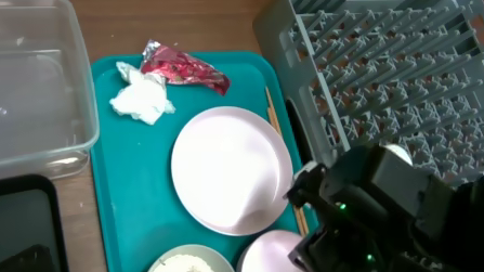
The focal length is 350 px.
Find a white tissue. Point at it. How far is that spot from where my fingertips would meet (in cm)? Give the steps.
Where the fingertips would meet: at (220, 264), depth ≈ 9.5 cm
White tissue: at (140, 101), depth ≈ 47.2 cm
Ahead = object depth - fingertip depth = 47.2 - 9.5 = 37.7 cm
Right of the fingertips ≈ -11.2 cm
Down from the fingertips ≈ -8.5 cm
Straight-line distance = sqrt(ahead^2 + right^2 + down^2) = sqrt(37.7^2 + (-11.2)^2 + (-8.5)^2) = 40.2 cm
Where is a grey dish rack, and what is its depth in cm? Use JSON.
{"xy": [386, 51], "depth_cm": 68.5}
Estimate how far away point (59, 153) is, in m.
0.349
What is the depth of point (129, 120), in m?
0.486
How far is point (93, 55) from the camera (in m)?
0.501
